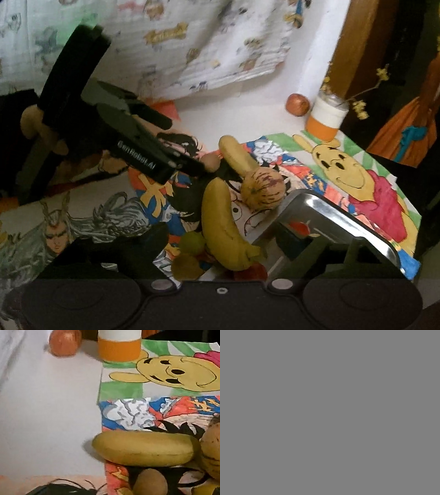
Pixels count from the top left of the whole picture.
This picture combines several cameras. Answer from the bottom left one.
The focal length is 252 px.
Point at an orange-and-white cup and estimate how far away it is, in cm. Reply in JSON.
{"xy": [119, 335], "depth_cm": 41.4}
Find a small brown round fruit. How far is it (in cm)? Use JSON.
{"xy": [150, 485], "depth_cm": 18.9}
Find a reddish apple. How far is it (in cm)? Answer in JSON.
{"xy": [65, 341], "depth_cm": 43.9}
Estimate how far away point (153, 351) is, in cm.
50.0
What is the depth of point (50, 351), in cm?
48.1
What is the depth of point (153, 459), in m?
0.217
